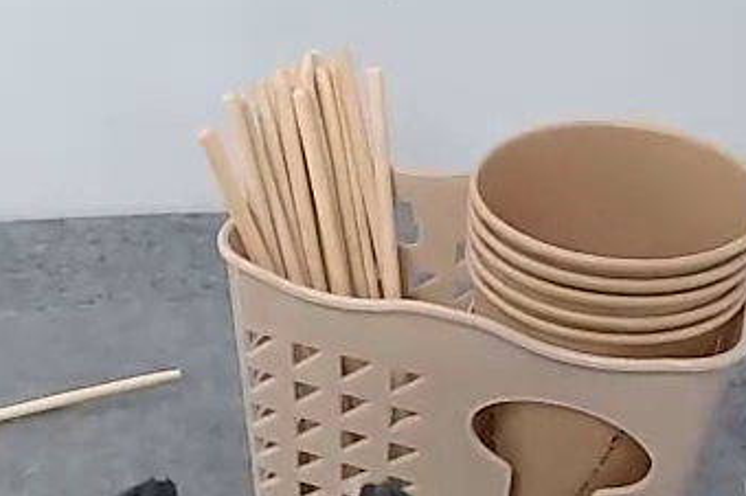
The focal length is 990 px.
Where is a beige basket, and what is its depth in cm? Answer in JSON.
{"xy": [365, 389], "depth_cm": 29.2}
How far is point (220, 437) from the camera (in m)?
0.445
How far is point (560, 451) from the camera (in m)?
0.278
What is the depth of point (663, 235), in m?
0.285
